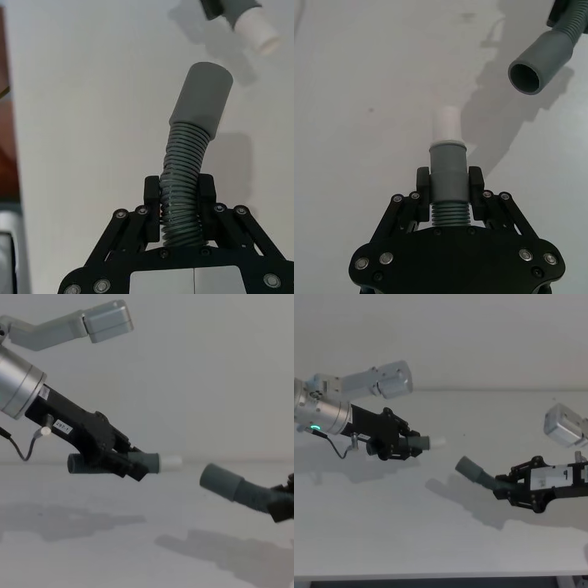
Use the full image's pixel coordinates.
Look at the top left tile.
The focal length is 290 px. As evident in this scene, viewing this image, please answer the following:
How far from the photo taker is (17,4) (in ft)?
1.102

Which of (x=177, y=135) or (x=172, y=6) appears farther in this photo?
(x=172, y=6)

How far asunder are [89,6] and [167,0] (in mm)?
93

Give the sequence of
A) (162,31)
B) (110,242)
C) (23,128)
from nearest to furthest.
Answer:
(110,242) < (23,128) < (162,31)

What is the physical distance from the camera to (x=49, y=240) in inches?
8.22

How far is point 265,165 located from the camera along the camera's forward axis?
276mm

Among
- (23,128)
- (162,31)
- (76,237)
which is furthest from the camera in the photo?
(162,31)

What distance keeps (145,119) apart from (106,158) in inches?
2.10

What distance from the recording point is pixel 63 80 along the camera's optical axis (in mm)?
284

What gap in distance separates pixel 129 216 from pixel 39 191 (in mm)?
110

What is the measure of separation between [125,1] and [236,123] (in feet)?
0.633

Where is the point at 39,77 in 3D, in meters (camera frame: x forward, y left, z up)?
(0.286, 0.102, 0.066)

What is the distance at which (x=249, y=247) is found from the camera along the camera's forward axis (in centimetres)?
12.4

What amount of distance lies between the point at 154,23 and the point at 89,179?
199 millimetres

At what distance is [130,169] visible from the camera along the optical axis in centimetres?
24.6

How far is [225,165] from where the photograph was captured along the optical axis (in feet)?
0.903

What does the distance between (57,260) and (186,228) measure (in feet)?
0.339

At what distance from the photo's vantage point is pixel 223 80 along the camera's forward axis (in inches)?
6.64

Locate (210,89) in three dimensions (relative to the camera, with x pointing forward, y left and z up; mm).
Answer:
(166, -36, 33)

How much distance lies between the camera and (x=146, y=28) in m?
0.329

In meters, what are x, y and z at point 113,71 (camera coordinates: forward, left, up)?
(0.296, 0.033, 0.075)

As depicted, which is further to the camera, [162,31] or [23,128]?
[162,31]
